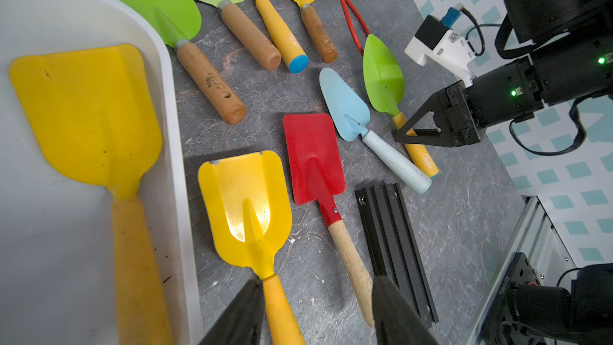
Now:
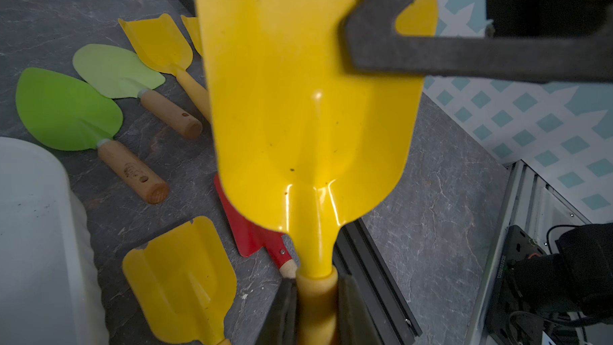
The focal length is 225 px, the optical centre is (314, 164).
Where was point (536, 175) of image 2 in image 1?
[545, 214]
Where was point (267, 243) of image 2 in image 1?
[320, 198]
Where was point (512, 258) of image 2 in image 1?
[516, 280]
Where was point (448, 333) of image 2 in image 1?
[452, 328]
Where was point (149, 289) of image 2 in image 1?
[217, 205]
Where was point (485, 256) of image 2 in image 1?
[492, 272]
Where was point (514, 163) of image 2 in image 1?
[529, 197]
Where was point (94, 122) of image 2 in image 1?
[173, 18]
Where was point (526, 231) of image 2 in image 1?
[529, 260]
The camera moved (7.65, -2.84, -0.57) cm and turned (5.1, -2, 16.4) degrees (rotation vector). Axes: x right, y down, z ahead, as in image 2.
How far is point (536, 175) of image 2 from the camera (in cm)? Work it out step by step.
Match in image 1: (545, 214)
Lens distortion: small
Without the rotation = (545, 214) rotated by (-5.1, 2, -16.4) degrees = (572, 165)
Disparity in x = 572 - 536 = 36 px
Pixels from centre = 572 - 314 = 258 px
Depth = (focal length * move right - pixels from centre * move ahead) / disparity = (225 * 7.65 - 258 * (-0.57)) / 36 = (1721.25 - (-147.06)) / 36 = 1868.31 / 36 = 51.9 cm
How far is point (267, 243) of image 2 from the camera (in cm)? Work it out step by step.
Match in image 1: (320, 198)
Lens distortion: small
Without the rotation = (320, 198) rotated by (-5.1, 2, -16.4) degrees = (340, 214)
Disparity in x = 340 - 267 = 73 px
Pixels from centre = 340 - 314 = 26 px
Depth = (focal length * move right - pixels from centre * move ahead) / disparity = (225 * 7.65 - 26 * (-0.57)) / 73 = (1721.25 - (-14.82)) / 73 = 1736.07 / 73 = 23.8 cm
